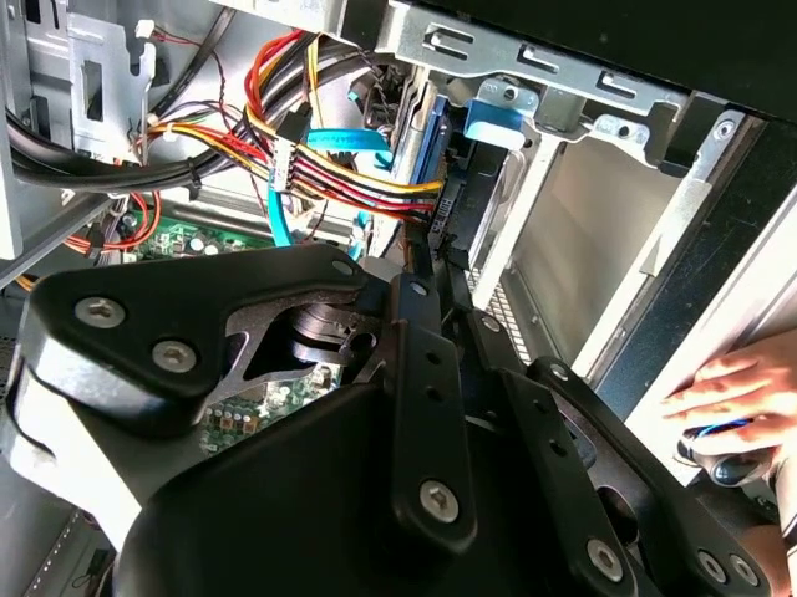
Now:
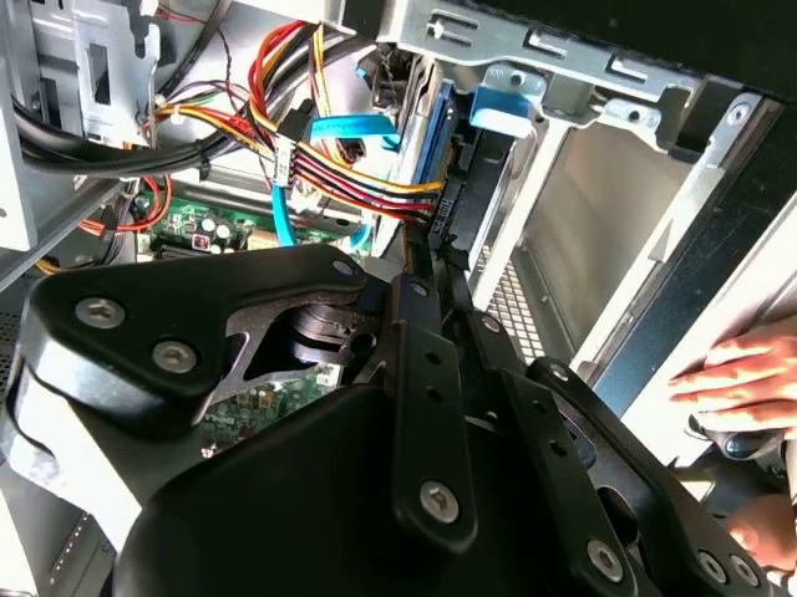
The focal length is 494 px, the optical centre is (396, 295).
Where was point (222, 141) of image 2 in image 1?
[214, 159]
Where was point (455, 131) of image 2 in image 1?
[448, 145]
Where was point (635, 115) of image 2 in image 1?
[625, 130]
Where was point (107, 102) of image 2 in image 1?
[100, 119]
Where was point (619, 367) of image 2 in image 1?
[612, 383]
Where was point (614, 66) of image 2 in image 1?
[605, 81]
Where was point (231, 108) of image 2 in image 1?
[224, 127]
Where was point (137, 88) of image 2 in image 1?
[131, 106]
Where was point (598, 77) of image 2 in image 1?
[589, 92]
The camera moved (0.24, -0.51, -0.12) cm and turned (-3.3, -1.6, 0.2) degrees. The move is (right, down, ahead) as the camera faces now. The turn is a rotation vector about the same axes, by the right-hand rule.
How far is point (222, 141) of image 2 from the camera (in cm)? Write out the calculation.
Same point in image 1: (214, 159)
Lens distortion: small
Corrected for the turn = (214, 159) rotated by (3.3, 1.6, -0.2) degrees = (226, 130)
Shift in y = 130 - 141 = -11 px
Pixels from centre = 130 - 295 = -165 px
Depth = (focal length · move down - pixels from centre · move ahead) / shift = (494 · (-0.51) - (-165) · (-0.12)) / (-11) = (-251.94 - 19.8) / (-11) = -271.74 / (-11) = 24.7 cm
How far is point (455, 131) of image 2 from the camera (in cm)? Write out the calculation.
Same point in image 1: (448, 145)
Lens distortion: small
Corrected for the turn = (448, 145) rotated by (3.3, 1.6, -0.2) degrees = (463, 113)
Shift in y = 113 - 131 = -18 px
Pixels from centre = 113 - 295 = -182 px
Depth = (focal length · move down - pixels from centre · move ahead) / shift = (494 · (-0.51) - (-182) · (-0.12)) / (-18) = (-251.94 - 21.84) / (-18) = -273.78 / (-18) = 15.2 cm
